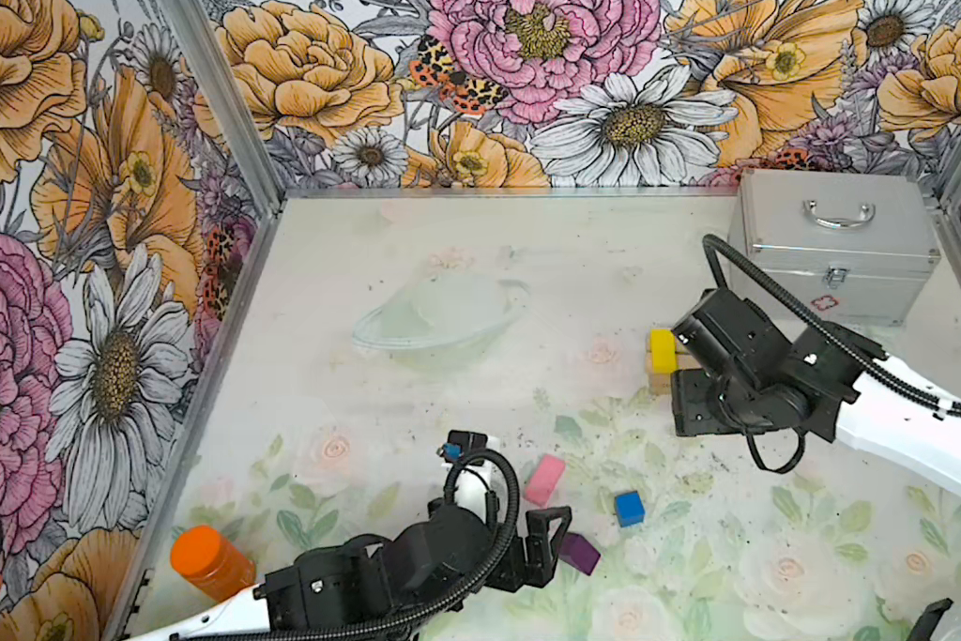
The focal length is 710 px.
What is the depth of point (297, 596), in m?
0.547
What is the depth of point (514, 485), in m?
0.590
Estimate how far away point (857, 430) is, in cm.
52.4
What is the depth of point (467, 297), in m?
1.108
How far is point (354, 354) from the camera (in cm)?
103.5
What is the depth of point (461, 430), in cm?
68.3
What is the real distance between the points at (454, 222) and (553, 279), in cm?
21.1
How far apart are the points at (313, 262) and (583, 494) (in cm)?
57.4
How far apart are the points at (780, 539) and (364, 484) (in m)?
0.525
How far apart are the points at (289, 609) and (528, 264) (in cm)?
66.4
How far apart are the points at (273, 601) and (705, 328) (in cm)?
40.0
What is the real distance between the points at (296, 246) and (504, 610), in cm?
67.7
